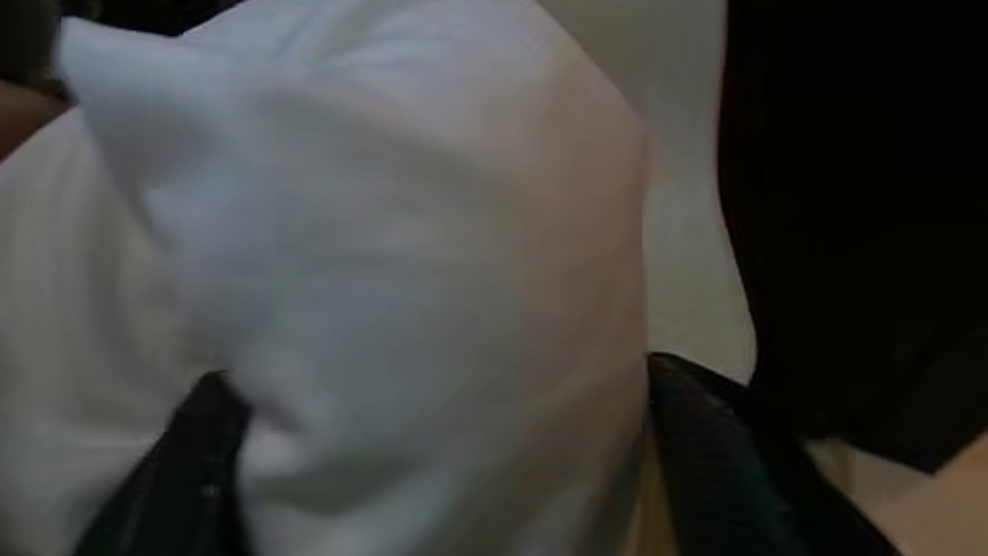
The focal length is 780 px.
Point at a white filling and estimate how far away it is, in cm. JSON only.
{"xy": [398, 302], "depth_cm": 7.2}
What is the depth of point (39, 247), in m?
0.103
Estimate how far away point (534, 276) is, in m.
0.077
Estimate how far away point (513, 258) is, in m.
0.075
